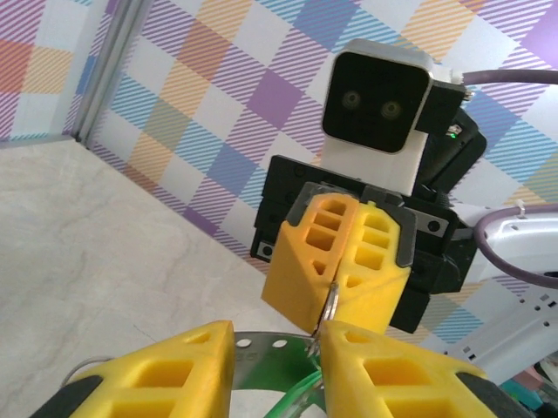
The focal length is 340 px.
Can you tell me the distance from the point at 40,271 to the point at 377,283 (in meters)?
0.457

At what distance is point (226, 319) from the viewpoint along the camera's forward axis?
546mm

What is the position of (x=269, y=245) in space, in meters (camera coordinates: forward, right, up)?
(0.197, -0.002, -0.020)

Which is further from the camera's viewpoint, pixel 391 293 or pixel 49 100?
pixel 49 100

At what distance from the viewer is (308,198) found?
5.81 inches

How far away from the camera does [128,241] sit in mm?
563

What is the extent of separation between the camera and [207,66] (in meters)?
0.700

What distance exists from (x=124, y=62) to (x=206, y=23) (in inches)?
7.86

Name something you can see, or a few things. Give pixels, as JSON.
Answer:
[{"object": "keyring", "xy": [298, 391]}]

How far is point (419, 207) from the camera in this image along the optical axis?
17.8cm

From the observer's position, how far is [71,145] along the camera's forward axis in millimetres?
696

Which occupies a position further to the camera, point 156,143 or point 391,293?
point 156,143

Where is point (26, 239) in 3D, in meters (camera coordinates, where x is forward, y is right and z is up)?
(0.453, -0.331, -0.039)

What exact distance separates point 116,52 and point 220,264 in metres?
0.487

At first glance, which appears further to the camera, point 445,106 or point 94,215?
point 94,215

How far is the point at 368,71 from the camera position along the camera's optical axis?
0.146m

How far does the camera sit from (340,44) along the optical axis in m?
0.637

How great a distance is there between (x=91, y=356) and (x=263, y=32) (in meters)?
0.608
